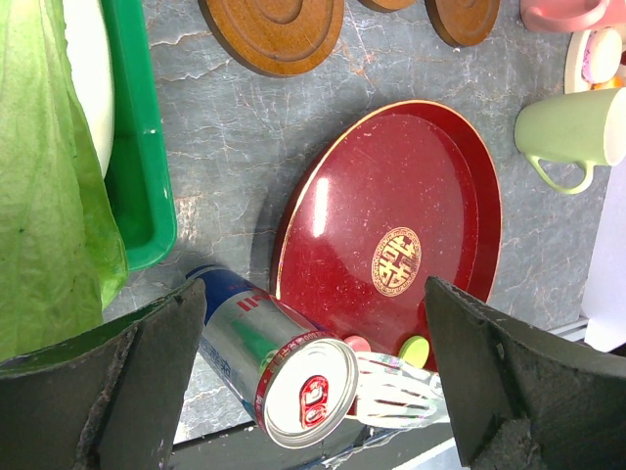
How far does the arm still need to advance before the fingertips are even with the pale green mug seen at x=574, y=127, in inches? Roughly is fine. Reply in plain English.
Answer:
Counting only the direction the gripper points, the pale green mug seen at x=574, y=127 is ahead of the jaw tips by 11 inches.
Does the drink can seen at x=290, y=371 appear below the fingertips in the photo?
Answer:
Yes.
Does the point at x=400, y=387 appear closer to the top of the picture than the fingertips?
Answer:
No.
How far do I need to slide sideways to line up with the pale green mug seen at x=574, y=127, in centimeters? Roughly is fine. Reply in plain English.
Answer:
I need to move sideways to line up with the pale green mug seen at x=574, y=127, and the move is 28 centimeters to the right.
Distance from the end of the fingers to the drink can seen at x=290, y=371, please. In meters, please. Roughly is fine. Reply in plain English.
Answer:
The drink can seen at x=290, y=371 lies roughly 0.04 meters from the fingertips.
